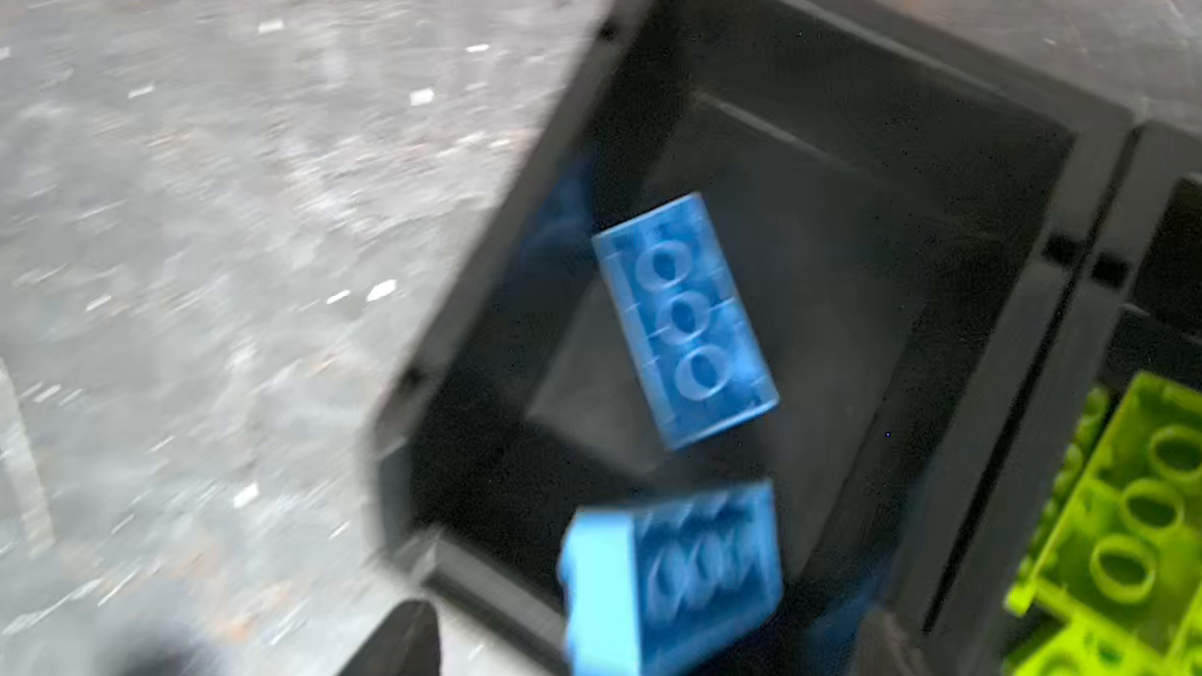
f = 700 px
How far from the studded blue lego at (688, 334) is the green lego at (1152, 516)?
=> I'd say 0.127 meters.
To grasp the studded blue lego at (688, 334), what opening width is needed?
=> Maybe 0.035 meters.
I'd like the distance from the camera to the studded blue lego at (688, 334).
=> It's about 0.202 meters away.
